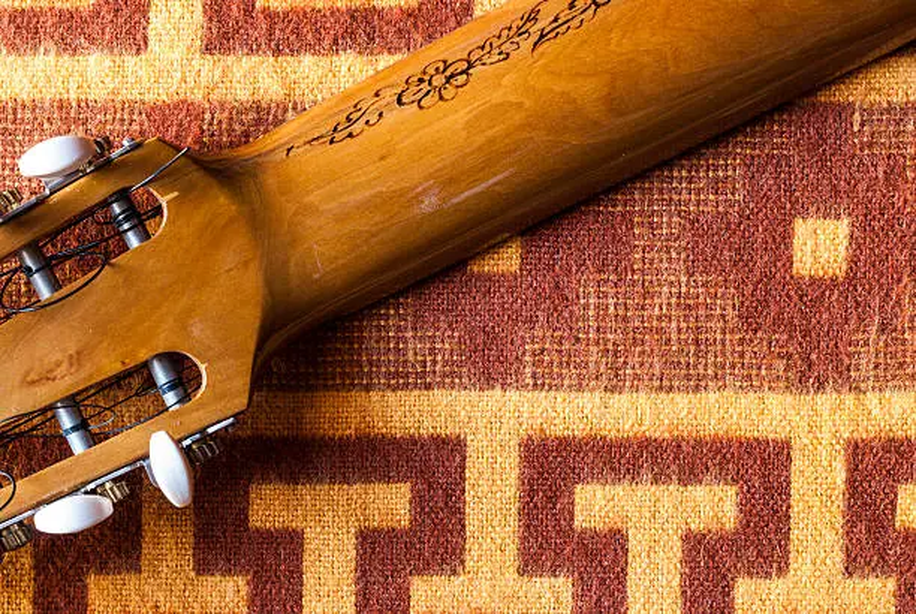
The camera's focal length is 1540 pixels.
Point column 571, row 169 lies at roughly 54.7 centimetres from the camera.
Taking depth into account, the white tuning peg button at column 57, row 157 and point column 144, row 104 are 7.5 centimetres apart.
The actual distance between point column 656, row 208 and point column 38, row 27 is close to 24.3 centimetres.
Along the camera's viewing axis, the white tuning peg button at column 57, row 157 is 51.1 centimetres out.
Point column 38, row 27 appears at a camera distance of 58.1 centimetres.
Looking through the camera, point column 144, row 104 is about 58.0 centimetres away.
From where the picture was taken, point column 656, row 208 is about 57.8 centimetres away.
